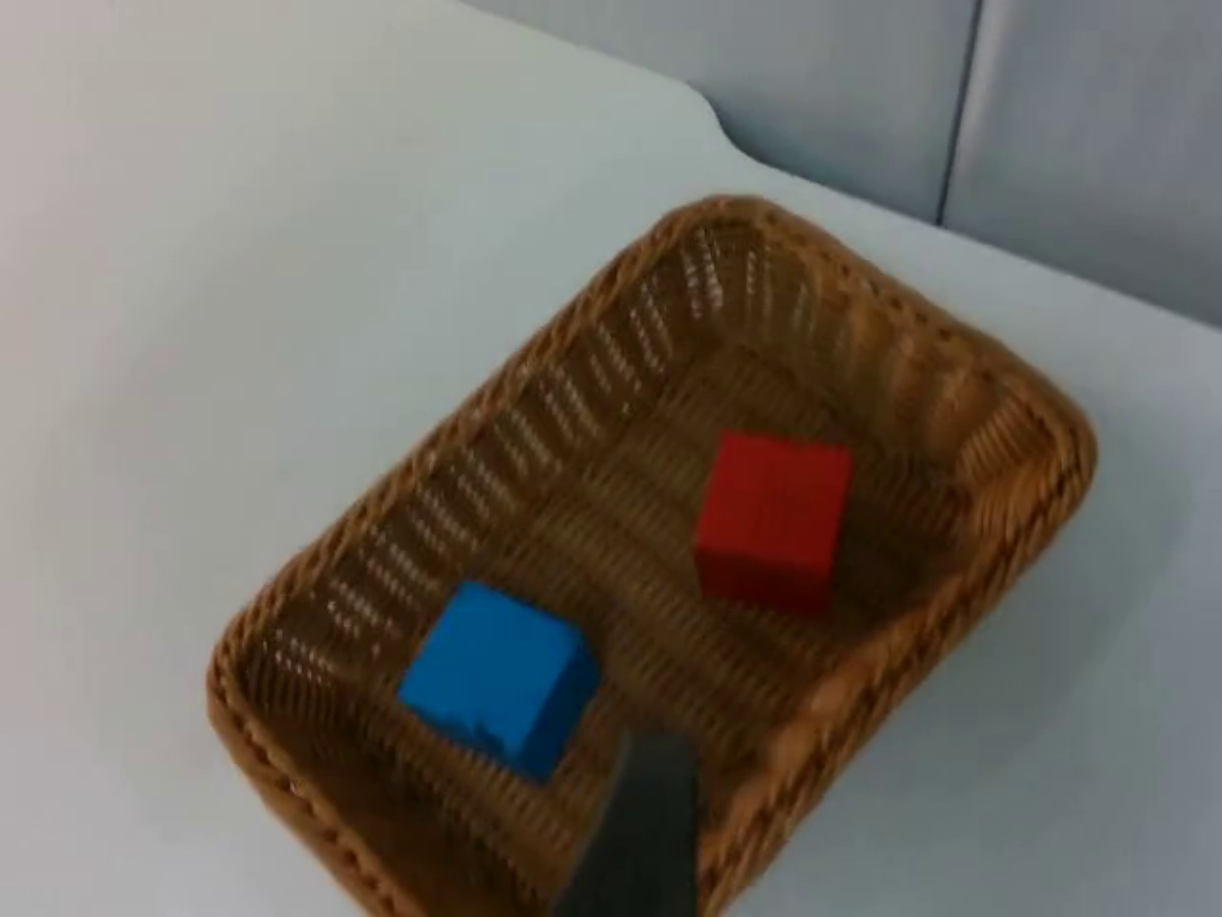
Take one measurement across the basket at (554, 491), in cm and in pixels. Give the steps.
True size ≈ 19.4 cm
Edge pixels: (474, 396), (833, 776)
Size in pixels = sqrt((833 - 474)^2 + (776 - 396)^2) = 523 px
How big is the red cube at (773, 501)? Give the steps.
True size ≈ 6.3 cm
Edge pixels: (757, 602), (784, 440)
Size in pixels = sqrt((784 - 757)^2 + (602 - 440)^2) = 164 px
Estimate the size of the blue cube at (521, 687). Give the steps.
True size ≈ 6.6 cm
Edge pixels: (426, 638), (579, 717)
Size in pixels = sqrt((579 - 426)^2 + (717 - 638)^2) = 172 px
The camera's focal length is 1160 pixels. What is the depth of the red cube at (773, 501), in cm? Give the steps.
Depth = focal length * true size / size in pixels = 1160 * 6.3 / 164 = 44.6 cm
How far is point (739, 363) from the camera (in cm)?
49.7
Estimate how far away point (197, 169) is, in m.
0.61
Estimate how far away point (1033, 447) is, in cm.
41.8
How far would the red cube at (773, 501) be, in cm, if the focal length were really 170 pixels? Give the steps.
Depth = focal length * true size / size in pixels = 170 * 6.3 / 164 = 6.5 cm
